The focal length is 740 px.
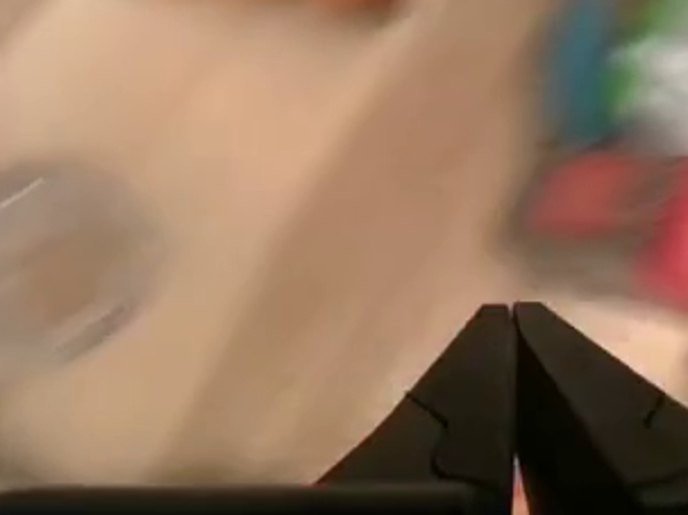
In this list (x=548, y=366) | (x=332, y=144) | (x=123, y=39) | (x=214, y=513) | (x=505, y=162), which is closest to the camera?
(x=214, y=513)

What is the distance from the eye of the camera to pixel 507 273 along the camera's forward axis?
27.8 cm

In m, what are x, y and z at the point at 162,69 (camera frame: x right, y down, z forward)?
(-0.050, -0.053, 0.213)

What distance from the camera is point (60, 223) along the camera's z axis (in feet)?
0.69

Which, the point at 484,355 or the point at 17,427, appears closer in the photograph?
the point at 484,355

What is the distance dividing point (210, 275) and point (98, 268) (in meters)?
0.03

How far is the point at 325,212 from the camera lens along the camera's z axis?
242 millimetres

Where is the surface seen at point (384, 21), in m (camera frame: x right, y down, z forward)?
(0.014, -0.077, 0.237)

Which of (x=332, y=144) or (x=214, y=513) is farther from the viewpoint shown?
(x=332, y=144)

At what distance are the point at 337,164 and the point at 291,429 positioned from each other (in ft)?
0.29

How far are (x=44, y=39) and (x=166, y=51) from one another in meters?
0.03

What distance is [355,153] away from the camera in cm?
24.2

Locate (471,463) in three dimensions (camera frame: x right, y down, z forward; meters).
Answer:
(0.011, 0.017, 0.061)

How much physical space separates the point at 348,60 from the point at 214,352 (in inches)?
3.96

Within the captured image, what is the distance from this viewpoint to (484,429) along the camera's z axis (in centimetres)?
6.7

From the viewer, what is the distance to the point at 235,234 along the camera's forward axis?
23.1cm

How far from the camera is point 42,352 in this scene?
0.702ft

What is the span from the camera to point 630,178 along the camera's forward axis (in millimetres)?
227

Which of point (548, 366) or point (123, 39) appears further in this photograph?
point (123, 39)

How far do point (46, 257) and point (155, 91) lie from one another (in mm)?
53

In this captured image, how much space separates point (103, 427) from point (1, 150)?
8.2 centimetres

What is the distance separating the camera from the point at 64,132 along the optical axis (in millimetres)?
206

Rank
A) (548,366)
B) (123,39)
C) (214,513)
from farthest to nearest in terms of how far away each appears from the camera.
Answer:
(123,39)
(548,366)
(214,513)
